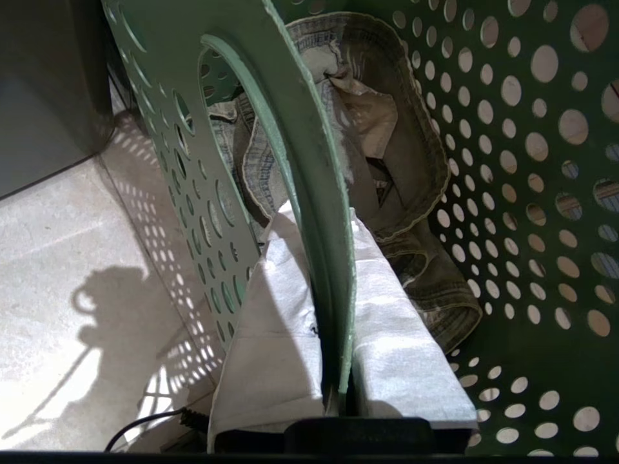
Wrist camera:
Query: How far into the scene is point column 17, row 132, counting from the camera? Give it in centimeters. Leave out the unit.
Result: 52
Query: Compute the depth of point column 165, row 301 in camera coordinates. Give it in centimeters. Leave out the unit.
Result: 67
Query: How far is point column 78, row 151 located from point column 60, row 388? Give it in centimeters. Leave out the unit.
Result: 36
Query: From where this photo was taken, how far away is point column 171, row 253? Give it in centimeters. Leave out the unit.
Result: 66
